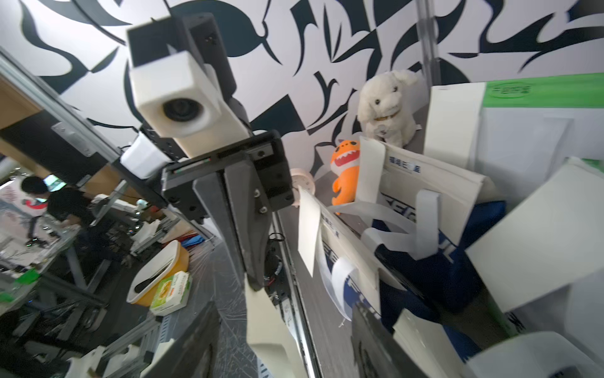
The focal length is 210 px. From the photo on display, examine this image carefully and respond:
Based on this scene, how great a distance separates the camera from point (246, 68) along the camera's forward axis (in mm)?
635

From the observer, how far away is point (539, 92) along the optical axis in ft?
0.848

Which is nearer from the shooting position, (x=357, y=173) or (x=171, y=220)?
(x=357, y=173)

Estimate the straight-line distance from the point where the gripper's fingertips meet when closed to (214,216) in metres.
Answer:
0.080

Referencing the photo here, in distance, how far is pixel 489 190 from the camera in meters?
0.234

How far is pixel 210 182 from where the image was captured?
0.498 feet

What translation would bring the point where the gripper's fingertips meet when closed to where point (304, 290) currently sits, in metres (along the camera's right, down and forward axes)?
(0.034, 0.186, 0.442)

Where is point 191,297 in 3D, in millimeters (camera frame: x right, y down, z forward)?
(-346, 345, 735)

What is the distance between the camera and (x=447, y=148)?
35.9cm

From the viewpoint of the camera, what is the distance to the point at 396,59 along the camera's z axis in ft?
2.364

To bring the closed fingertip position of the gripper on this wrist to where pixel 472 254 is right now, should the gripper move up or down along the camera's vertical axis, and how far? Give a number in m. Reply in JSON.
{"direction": "down", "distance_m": 0.021}

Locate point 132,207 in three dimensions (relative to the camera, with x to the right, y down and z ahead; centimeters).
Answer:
(-83.7, 8.2, 112.0)

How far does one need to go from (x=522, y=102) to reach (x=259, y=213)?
0.364 meters

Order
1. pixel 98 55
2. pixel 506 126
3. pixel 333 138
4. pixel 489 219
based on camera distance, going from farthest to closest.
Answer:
pixel 333 138
pixel 98 55
pixel 506 126
pixel 489 219

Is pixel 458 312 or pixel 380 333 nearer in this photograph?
pixel 380 333

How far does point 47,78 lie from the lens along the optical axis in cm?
54.5

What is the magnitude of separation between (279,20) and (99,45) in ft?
1.537

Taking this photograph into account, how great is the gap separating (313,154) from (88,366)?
3.250ft

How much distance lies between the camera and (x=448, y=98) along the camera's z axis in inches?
13.39

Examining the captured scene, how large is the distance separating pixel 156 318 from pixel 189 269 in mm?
178

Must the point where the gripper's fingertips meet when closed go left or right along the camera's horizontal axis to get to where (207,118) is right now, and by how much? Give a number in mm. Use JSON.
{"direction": "left", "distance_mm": 48}

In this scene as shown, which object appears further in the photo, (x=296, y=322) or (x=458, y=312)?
(x=296, y=322)

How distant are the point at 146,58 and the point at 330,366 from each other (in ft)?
1.645

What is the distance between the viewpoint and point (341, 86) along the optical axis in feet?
2.378

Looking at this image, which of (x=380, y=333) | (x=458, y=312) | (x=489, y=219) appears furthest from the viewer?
(x=458, y=312)

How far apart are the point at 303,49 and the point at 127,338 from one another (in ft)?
3.451

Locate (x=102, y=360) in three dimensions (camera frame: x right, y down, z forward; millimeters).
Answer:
(-624, 526, 700)
